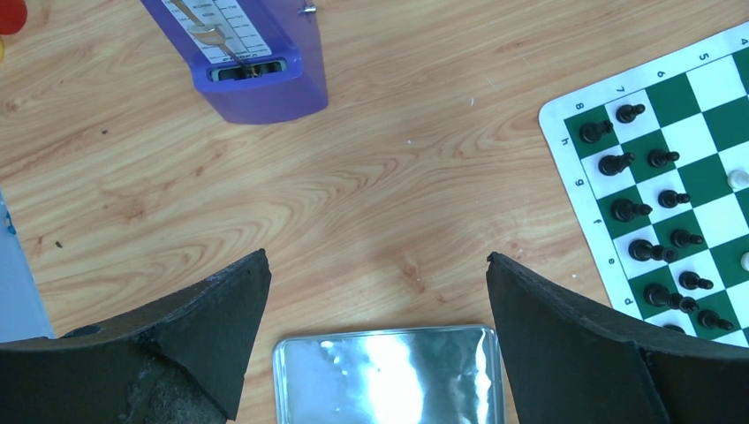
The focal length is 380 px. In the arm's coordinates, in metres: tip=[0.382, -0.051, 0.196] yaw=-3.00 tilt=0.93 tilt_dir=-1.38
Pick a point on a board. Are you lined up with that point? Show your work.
Board: at (690, 86)
Spot straight below the gripper: (391, 243)
Offset right in the picture ≈ 0.254 m
Offset up in the picture ≈ 0.138 m
Picture right, in the arm's axes = (cos(yaw), sin(yaw)) = (cos(-3.00), sin(-3.00)) = (-0.990, -0.141)
Picture up, in the arm's axes = (-sin(yaw), cos(yaw)) = (0.141, -0.990)
Move = offset right · picture right + offset up · picture up = 0.254 · (-0.990, -0.141) + 0.138 · (0.141, -0.990) = (-0.232, -0.172) m
Goal = tip + move = (0.382, -0.051) + (-0.232, -0.172) = (0.150, -0.223) m
Length of the move = √((-0.232)² + (-0.172)²) = 0.289 m
Lined up (within 0.02 m)? 0.289 ≥ 0.02, so no
